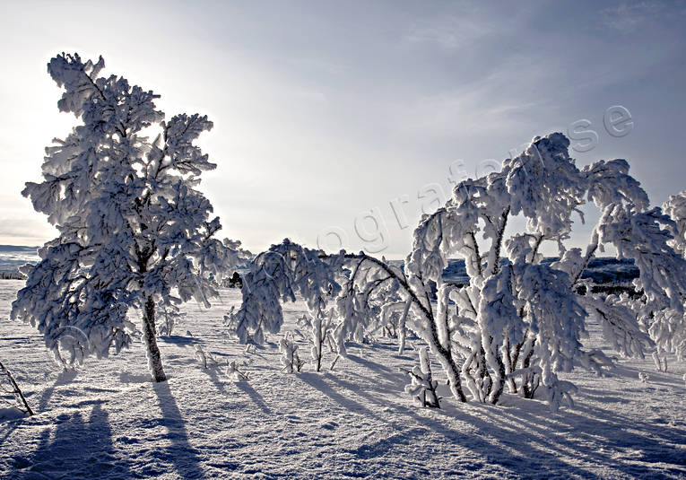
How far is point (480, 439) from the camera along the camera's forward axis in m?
4.12

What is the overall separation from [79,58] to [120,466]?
7.18m

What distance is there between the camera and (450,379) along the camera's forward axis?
224 inches

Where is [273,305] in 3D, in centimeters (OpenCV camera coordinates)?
(-82, 77, 428)

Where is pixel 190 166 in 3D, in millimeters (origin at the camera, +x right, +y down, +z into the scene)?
(-3151, -1520, 7496)

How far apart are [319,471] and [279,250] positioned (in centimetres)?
242

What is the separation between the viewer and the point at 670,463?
3.56 meters

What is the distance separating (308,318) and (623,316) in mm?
12082

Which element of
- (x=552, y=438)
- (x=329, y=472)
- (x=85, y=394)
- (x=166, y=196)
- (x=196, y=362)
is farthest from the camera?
(x=196, y=362)

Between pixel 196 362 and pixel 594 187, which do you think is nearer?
pixel 594 187

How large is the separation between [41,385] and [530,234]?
9274 mm

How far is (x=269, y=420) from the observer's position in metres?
4.89

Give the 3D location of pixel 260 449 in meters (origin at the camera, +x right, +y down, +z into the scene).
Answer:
(-0.91, 2.31, 4.01)

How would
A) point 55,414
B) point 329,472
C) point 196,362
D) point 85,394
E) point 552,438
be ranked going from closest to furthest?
point 329,472 → point 552,438 → point 55,414 → point 85,394 → point 196,362

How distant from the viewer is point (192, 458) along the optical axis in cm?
375

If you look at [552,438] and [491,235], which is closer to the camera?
[552,438]

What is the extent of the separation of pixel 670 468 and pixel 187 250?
6.67m

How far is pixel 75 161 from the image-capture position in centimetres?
676

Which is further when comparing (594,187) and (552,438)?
(594,187)

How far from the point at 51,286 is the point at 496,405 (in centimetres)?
751

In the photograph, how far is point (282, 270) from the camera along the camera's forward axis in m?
4.50

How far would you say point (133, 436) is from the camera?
4.26 metres

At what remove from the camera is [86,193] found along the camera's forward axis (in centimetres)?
699
